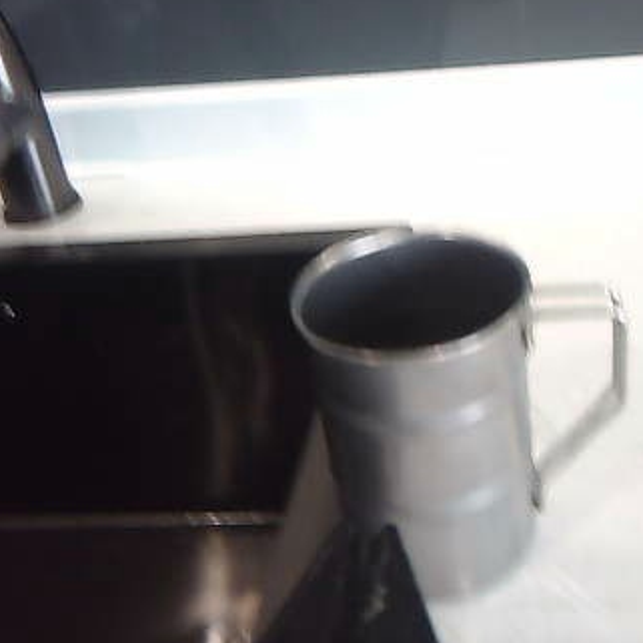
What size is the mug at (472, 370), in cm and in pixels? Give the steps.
True size ≈ 11.4 cm
Endpoints: (437, 233), (520, 557)
Size in the image = √((520 - 437)² + (557 - 233)²) = 334 px
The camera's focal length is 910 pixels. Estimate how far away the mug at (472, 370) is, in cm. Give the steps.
Distance = focal length · true size / size in the image = 910 · 11.4 / 334 = 31.1 cm
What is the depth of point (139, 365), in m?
0.552
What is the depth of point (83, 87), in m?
0.638
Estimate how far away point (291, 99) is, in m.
0.614
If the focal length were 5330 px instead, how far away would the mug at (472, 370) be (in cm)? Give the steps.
Distance = focal length · true size / size in the image = 5330 · 11.4 / 334 = 181.9 cm
